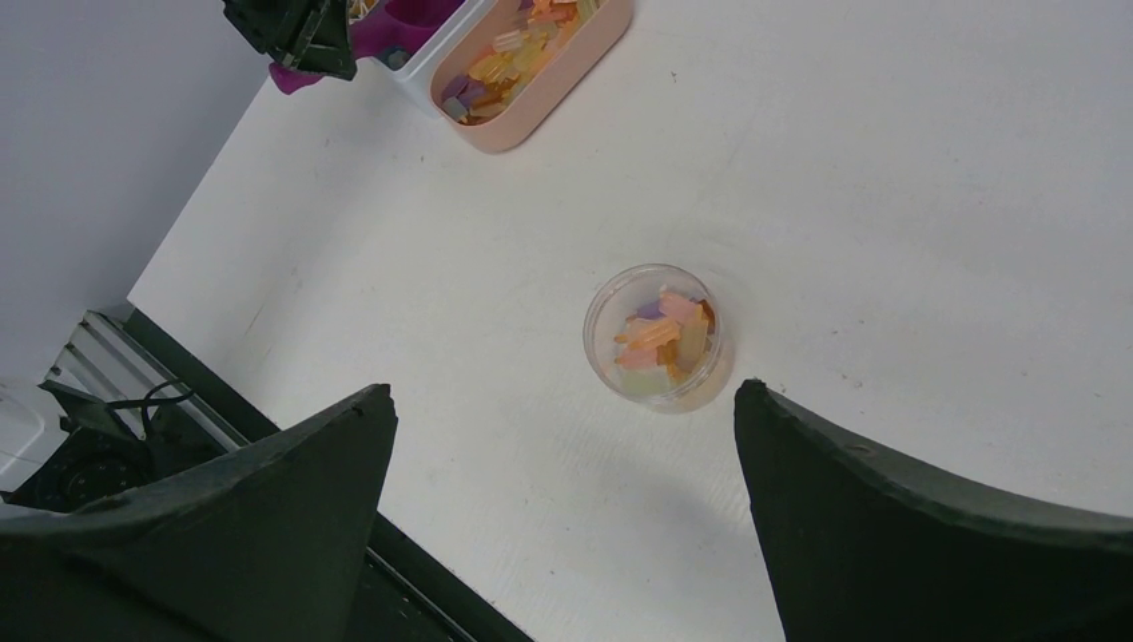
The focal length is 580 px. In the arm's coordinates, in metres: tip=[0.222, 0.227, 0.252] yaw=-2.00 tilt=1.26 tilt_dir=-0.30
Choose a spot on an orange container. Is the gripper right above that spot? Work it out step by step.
Orange container: pixel (497, 134)
Going straight down, the gripper lands at: (707, 477)
Error right in the image ≈ -0.141 m
Error up in the image ≈ 0.276 m
Image right, in the arm's axes = (cos(yaw), sin(yaw)) = (cos(-2.00), sin(-2.00)) = (-0.416, -0.909)
Image up, in the arm's axes = (-sin(yaw), cos(yaw)) = (0.909, -0.416)
Move = error right · image right + error up · image up = -0.141 · (-0.416, -0.909) + 0.276 · (0.909, -0.416) = (0.310, 0.013) m
Target = tip + move = (0.222, 0.227) + (0.310, 0.013) = (0.532, 0.240) m
Distance to move = √(0.310² + 0.013²) = 0.310 m
Lined up (within 0.02 m)? 0.310 ≥ 0.02, so no
